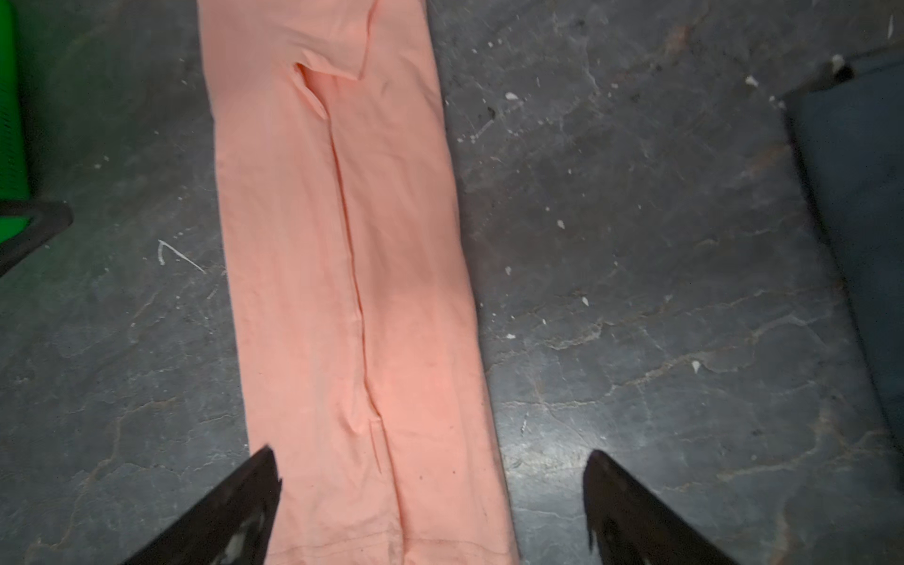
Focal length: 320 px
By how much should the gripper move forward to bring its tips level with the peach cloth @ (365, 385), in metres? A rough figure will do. About 0.14 m.
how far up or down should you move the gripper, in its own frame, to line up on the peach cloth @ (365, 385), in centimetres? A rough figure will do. Down by 10 cm.
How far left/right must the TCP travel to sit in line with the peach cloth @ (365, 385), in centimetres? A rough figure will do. Left by 5 cm.
